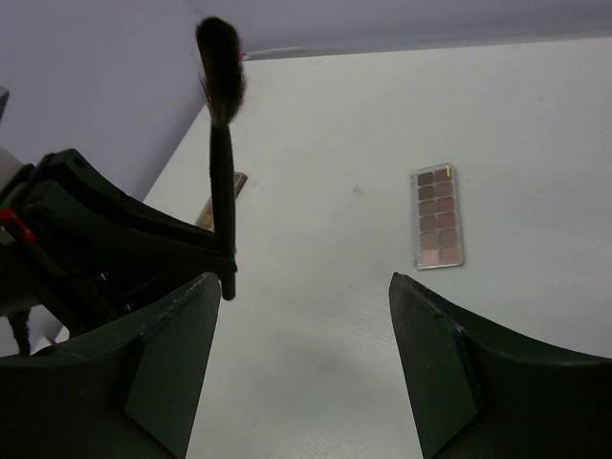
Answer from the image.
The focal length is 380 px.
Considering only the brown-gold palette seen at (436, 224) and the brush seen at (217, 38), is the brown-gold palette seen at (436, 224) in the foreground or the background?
the background
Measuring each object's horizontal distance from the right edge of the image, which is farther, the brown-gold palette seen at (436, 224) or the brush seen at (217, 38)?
the brush
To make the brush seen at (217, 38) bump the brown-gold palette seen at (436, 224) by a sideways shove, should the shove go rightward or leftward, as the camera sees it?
rightward
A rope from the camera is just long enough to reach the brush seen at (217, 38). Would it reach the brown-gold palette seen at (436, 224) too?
no
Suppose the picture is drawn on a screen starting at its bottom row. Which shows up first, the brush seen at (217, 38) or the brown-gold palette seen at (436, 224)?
the brown-gold palette
